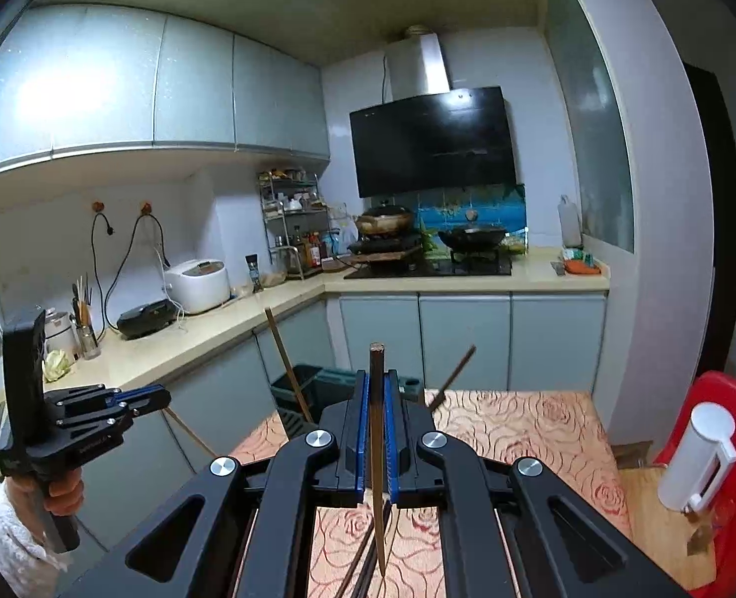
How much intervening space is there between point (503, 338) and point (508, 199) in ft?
2.537

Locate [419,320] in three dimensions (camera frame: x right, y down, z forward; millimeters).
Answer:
(210, 85, 1227)

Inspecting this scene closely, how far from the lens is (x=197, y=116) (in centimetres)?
92.1

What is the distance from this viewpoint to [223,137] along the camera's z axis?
3.469 ft

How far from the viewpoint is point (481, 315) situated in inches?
43.37

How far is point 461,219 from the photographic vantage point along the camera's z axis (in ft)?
5.102

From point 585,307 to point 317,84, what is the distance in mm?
1926

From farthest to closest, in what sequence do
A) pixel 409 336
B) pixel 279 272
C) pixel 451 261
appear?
pixel 279 272
pixel 451 261
pixel 409 336

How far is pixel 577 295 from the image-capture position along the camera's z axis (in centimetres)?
91.7

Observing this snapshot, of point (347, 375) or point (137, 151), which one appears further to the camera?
point (137, 151)

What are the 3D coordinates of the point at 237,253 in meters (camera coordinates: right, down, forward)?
(-0.637, -0.225, 1.384)

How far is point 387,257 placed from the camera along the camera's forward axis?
1.315 m

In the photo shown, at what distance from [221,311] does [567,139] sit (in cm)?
183.5

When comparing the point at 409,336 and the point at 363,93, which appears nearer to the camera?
the point at 409,336

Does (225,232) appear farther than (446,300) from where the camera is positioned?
Yes

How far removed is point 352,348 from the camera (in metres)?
1.420

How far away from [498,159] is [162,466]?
5.900 ft

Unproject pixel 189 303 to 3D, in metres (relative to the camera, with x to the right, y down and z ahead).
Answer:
(-0.735, 0.016, 1.112)

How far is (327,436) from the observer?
0.077m

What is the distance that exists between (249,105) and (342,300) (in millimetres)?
1047

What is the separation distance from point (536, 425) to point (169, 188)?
173.1 centimetres

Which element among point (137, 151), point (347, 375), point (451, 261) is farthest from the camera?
point (451, 261)

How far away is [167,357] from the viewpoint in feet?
2.334
